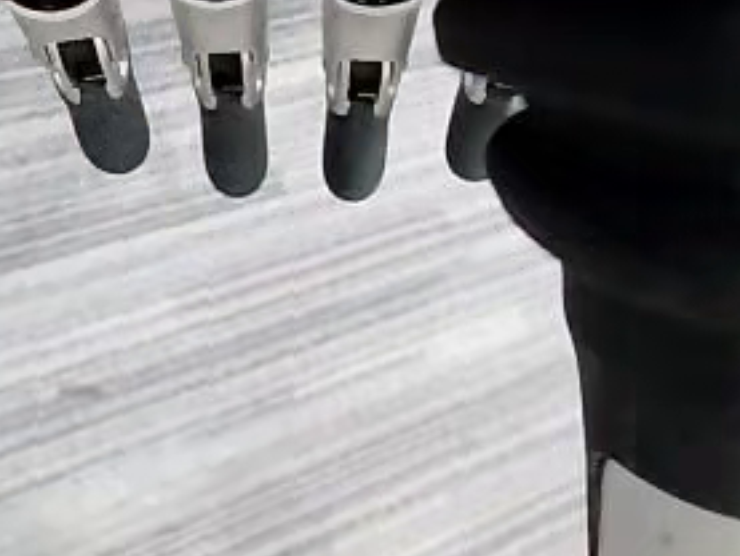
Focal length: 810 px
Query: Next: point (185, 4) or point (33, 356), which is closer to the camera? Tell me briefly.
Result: Point (185, 4).
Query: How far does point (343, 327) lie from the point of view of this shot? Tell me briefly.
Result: Around 626 mm.
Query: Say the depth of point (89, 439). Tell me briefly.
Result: Around 534 mm.
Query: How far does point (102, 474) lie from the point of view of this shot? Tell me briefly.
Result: That's 535 mm.
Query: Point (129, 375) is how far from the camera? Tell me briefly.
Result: It's roughly 551 mm from the lens.
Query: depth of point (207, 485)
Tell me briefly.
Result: Roughly 565 mm from the viewpoint.
